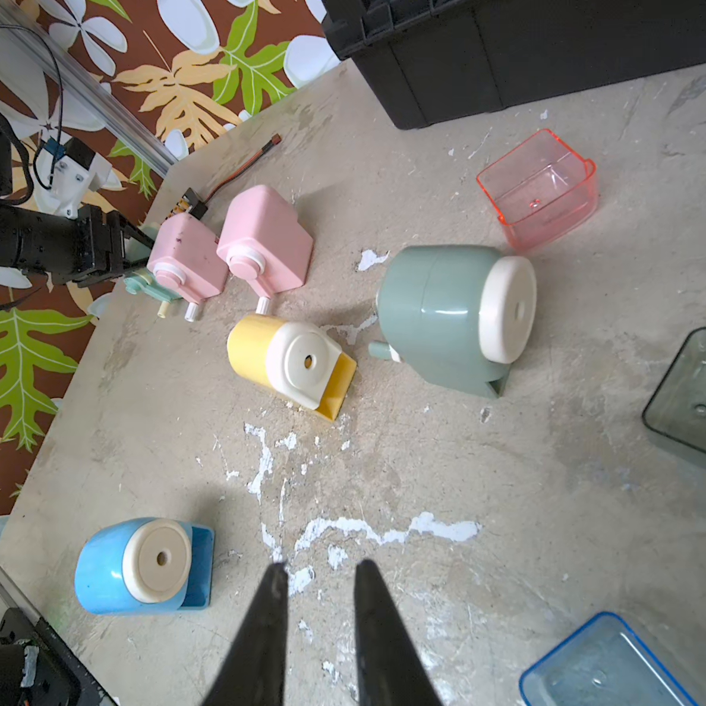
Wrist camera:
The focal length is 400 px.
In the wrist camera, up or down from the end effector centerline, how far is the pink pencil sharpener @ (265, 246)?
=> up 0.010 meters
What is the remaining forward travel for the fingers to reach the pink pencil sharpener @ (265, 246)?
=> approximately 0.295 meters
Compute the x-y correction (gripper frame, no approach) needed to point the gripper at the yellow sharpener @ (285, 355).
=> left 0.021 meters, down 0.023 meters
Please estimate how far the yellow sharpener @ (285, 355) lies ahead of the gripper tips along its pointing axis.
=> approximately 0.159 meters
